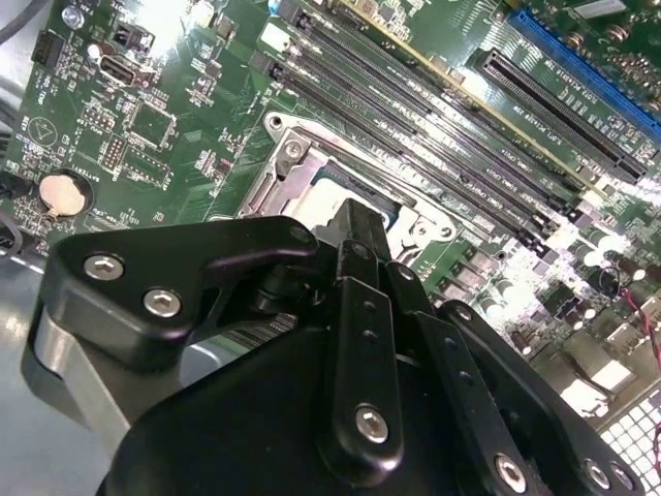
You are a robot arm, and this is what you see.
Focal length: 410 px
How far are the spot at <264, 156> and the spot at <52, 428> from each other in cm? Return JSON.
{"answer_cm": 20.5}
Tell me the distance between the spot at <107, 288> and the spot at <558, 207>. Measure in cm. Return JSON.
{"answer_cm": 18.6}
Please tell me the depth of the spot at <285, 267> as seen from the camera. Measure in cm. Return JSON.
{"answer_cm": 10.5}
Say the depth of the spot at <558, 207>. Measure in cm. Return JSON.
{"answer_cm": 18.5}
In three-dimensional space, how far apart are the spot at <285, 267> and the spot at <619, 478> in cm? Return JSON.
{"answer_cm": 8.3}
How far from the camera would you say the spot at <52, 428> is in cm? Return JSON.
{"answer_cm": 23.6}
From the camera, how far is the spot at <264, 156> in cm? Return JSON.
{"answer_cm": 18.4}
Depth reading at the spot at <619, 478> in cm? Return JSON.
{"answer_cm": 7.9}
